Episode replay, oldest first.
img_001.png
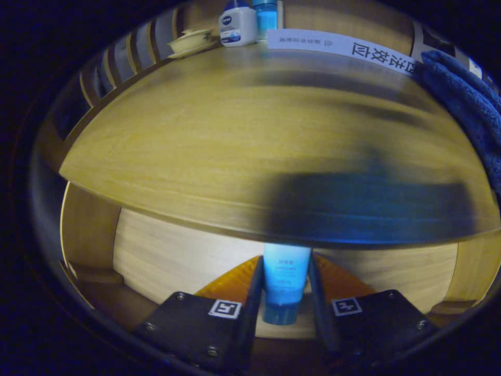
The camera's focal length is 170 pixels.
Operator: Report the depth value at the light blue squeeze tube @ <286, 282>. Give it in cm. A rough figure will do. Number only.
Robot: 11
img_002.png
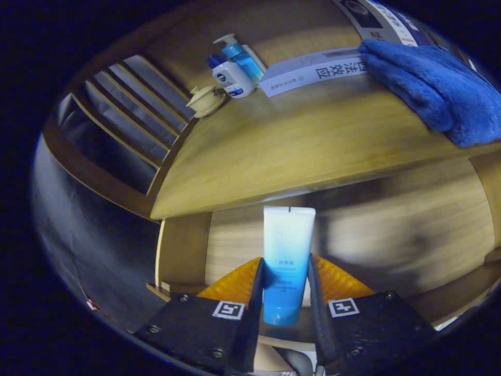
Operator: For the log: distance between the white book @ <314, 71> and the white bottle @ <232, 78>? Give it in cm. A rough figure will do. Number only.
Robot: 16
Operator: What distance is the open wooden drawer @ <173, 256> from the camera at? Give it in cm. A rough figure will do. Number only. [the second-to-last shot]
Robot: 18
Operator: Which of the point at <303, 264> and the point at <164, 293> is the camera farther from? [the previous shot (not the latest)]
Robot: point at <164, 293>
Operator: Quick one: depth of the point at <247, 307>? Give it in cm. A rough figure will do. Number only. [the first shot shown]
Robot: 7
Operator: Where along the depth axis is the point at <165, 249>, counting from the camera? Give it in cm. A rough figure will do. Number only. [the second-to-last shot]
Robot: 19
